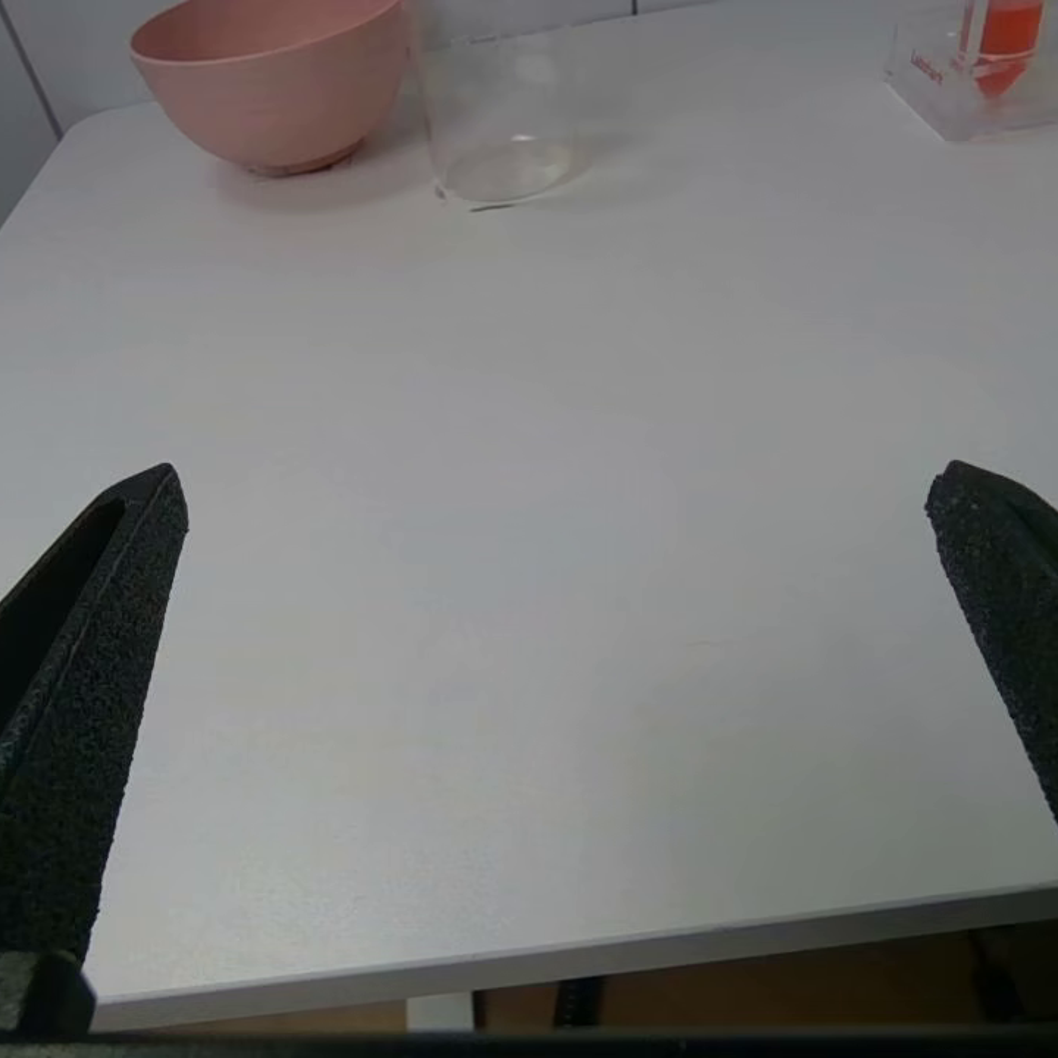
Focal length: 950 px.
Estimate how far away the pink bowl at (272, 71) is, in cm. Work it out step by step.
True size: about 12.4 cm
Opposite edges: (150, 87), (398, 87)
Apparent size = 398 - 150 = 248 px
Distance from the camera = focal length * true size / apparent size = 950 * 12.4 / 248 = 47.5 cm
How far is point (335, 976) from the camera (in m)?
0.214
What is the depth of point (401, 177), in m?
0.483
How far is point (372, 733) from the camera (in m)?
0.257
